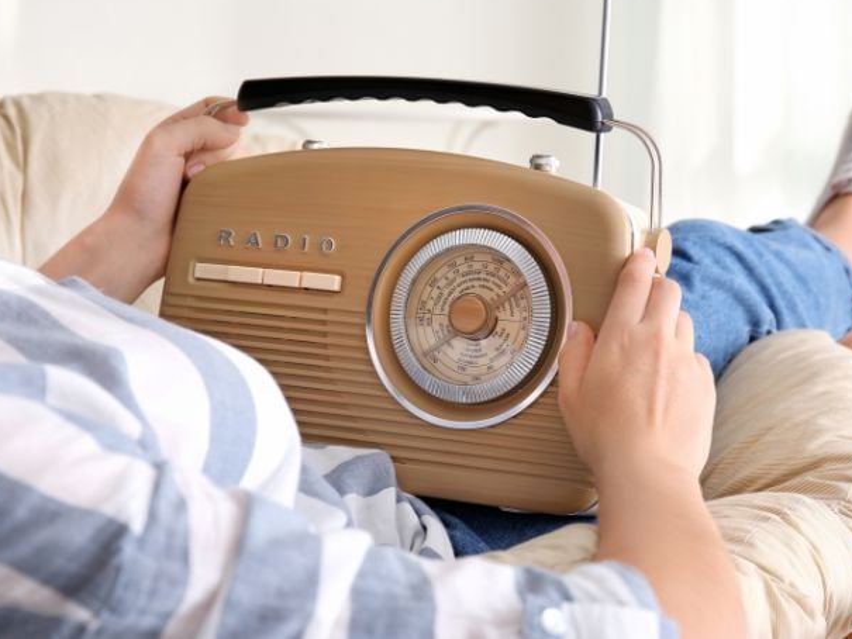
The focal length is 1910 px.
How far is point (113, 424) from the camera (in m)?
0.806
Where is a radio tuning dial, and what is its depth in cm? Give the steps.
Pixel: (471, 315)
Endpoints: (452, 401), (489, 230)
Apparent size = sqrt((489 - 452)**2 + (401 - 230)**2) = 175 px
Real size ~ 10.3 cm
Distance = focal length * real size / apparent size = 1910 * 10.3 / 175 = 112.4 cm
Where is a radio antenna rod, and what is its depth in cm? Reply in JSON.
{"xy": [603, 66], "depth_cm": 122.4}
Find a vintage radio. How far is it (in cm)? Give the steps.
Pixel: (414, 285)
Endpoints: (182, 200), (596, 327)
Apparent size = sqrt((596 - 182)**2 + (327 - 200)**2) = 433 px
Real size ~ 25.7 cm
Distance = focal length * real size / apparent size = 1910 * 25.7 / 433 = 113.4 cm
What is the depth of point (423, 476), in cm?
112.5
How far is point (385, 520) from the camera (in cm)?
106.8
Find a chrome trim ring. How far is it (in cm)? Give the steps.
Pixel: (559, 314)
Endpoints: (421, 418), (520, 216)
Apparent size = sqrt((520 - 421)**2 + (418 - 216)**2) = 225 px
Real size ~ 13.0 cm
Distance = focal length * real size / apparent size = 1910 * 13.0 / 225 = 110.4 cm
